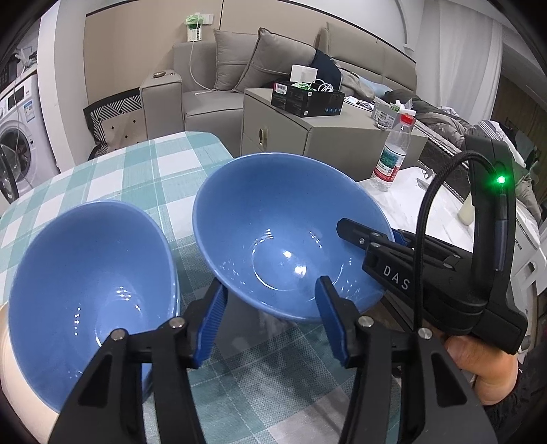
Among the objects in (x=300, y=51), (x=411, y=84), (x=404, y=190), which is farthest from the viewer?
(x=411, y=84)

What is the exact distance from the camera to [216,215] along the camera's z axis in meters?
0.17

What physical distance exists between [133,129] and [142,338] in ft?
5.85

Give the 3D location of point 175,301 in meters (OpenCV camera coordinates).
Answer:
(-0.052, 0.040, 0.099)

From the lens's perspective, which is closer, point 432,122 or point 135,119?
point 432,122

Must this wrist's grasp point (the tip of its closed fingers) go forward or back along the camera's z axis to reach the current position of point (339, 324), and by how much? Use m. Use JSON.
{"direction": "back", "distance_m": 0.051}

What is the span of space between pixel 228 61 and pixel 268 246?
53.77 inches

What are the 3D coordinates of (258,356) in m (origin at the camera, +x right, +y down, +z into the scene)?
(-0.012, 0.116, 0.162)

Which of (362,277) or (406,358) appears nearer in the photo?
(406,358)

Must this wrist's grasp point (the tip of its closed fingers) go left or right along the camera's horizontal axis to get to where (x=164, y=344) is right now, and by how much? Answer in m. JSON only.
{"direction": "left", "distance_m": 0.040}

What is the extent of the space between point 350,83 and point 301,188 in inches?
49.57

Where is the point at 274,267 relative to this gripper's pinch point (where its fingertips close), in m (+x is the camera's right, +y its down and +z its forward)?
(0.002, 0.005, 0.071)

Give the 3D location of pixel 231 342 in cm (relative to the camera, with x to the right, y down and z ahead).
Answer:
(-3.7, 10.6, 16.8)

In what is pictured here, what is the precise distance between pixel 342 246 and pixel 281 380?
5.50 inches

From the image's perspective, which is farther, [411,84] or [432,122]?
[411,84]

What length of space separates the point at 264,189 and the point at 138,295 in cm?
16.7

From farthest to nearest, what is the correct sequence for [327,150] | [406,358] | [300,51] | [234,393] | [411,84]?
1. [411,84]
2. [300,51]
3. [327,150]
4. [234,393]
5. [406,358]

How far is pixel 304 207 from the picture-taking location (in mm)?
227

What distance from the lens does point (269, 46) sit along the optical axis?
2.702 ft

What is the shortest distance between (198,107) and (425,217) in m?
1.07

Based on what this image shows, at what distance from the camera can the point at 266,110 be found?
58.1 centimetres

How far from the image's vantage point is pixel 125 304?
0.502 feet

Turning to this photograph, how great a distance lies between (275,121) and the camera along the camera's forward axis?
1.832 feet

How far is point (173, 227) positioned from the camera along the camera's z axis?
24.9 centimetres

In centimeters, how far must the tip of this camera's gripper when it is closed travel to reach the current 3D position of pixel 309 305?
5.5

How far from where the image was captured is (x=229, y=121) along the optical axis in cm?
90.0

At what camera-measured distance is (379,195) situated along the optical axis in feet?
1.69
